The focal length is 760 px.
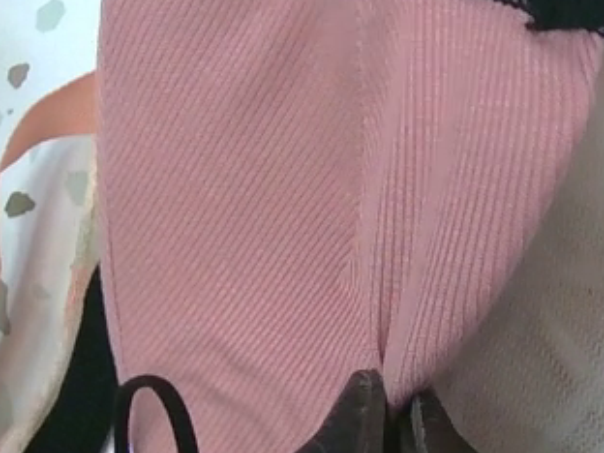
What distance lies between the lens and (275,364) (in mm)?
158

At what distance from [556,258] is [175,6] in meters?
0.10

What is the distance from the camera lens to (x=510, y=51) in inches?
5.04

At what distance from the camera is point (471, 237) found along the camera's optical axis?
12.6 centimetres

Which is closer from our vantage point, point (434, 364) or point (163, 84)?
point (434, 364)

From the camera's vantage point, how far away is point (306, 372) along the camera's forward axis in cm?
15.2

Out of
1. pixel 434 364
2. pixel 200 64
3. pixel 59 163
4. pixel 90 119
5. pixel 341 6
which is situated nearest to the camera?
pixel 434 364

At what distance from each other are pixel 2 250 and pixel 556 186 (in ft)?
0.69

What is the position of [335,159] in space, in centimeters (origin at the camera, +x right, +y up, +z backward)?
(0.7, 1.3, -15.3)

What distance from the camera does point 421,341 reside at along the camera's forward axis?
12.8 centimetres

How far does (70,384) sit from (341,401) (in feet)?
0.35

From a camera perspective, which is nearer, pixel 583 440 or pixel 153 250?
pixel 583 440

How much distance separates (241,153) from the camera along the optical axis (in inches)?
6.57

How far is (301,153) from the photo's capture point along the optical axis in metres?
0.16

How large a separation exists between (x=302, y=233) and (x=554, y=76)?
59mm

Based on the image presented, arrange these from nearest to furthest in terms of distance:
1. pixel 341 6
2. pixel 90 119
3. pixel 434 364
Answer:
pixel 434 364 → pixel 341 6 → pixel 90 119

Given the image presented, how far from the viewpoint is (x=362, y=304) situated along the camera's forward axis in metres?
0.14

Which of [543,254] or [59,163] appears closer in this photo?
[543,254]

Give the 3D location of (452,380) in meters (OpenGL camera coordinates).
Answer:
(0.032, -0.033, -0.161)

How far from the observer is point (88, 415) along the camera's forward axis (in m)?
0.21

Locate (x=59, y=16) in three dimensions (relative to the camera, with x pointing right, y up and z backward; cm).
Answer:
(-7.9, 6.9, -27.1)

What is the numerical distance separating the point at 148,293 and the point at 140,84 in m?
0.05

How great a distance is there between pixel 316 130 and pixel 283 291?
0.03 metres
